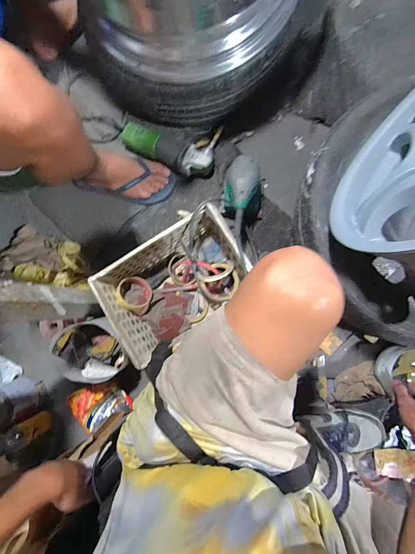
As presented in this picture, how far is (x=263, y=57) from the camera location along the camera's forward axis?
63.0 centimetres

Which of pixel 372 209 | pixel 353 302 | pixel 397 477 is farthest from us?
pixel 397 477

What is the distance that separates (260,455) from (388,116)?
65.5 cm

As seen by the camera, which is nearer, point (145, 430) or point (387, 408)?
point (145, 430)

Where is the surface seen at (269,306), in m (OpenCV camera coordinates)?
(0.060, 0.030, 0.273)

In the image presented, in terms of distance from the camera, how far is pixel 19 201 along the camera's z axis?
2.746 ft

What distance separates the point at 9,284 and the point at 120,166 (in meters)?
0.399

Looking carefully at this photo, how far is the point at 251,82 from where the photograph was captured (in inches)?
26.16

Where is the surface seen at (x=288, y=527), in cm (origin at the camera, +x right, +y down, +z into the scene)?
(8.2, 25.4, 27.0)

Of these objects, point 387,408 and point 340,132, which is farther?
point 387,408

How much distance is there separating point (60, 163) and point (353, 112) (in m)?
0.548

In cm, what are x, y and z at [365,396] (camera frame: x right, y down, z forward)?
(37.4, 28.5, 64.9)

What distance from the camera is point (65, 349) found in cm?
65.2

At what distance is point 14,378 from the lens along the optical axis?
2.593ft

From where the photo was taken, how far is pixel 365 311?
554 mm

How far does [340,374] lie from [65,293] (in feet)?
2.191

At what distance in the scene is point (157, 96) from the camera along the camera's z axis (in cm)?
66.2

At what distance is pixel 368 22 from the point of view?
72.9 centimetres

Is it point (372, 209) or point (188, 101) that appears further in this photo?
point (188, 101)

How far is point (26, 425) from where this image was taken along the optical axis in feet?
2.258

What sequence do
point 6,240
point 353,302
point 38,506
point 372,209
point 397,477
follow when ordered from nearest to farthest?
1. point 38,506
2. point 372,209
3. point 353,302
4. point 397,477
5. point 6,240

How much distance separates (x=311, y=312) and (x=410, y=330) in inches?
15.69

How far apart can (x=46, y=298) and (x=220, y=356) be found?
370mm
